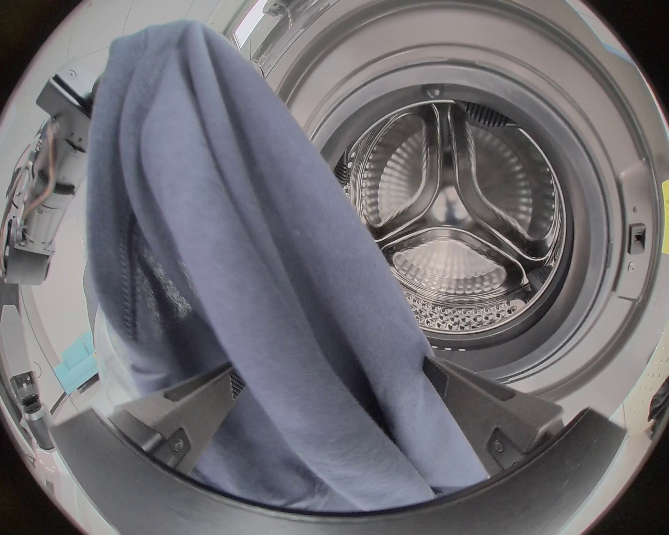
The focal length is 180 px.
- Range to the point at column 467, row 206? Use meters.
- ~0.309 m
- i need the depth for the point at column 450, row 349
Use meters.
- ~0.208 m
- Report the point-to-point distance between the point at column 450, row 349 and the point at column 422, row 173. Use meters.
- ~0.345 m
- Next, the distance between the point at column 467, row 206 and the point at column 479, row 308. Use meters.
- ~0.230 m
